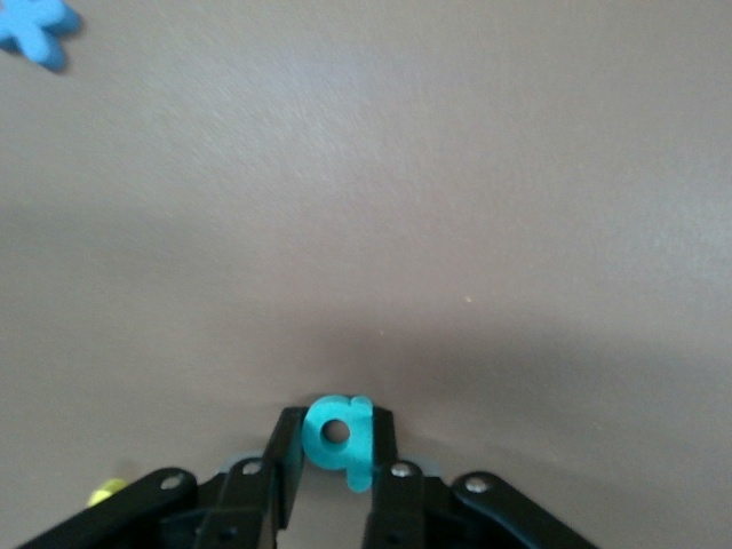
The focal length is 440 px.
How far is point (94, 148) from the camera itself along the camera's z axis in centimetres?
15.6

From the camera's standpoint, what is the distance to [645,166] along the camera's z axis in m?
0.147

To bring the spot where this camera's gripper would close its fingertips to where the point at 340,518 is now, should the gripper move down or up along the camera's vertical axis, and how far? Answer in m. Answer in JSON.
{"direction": "down", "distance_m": 0.030}

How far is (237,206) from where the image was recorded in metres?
0.155

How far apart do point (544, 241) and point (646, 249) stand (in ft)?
0.113

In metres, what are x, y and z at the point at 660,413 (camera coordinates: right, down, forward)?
(0.102, 0.048, 0.153)

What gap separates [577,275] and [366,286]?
0.072 meters

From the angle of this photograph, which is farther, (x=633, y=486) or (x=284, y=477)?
(x=633, y=486)

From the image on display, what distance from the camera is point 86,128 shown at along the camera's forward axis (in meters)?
0.156

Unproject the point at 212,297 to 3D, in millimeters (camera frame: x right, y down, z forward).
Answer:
(-56, 8, 158)

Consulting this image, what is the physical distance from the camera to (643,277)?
150 millimetres

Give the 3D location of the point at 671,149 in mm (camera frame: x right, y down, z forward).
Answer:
(101, -42, 146)

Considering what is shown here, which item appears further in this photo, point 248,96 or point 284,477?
point 248,96

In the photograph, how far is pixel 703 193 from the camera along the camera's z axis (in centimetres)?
14.7

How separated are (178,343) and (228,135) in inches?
3.01

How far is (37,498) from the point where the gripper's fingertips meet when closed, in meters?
0.119

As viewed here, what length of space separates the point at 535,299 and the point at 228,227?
0.110m

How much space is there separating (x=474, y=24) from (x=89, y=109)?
0.137 meters

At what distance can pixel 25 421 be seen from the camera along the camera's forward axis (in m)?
0.166

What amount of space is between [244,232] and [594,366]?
0.430 feet

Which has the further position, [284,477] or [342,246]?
[342,246]

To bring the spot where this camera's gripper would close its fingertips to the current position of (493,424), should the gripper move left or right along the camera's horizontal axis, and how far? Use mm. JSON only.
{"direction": "right", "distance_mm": 55}

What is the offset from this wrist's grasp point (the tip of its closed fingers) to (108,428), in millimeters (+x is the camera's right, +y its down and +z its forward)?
(-87, -3, 0)

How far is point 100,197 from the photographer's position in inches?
6.21

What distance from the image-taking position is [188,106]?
15.4 cm
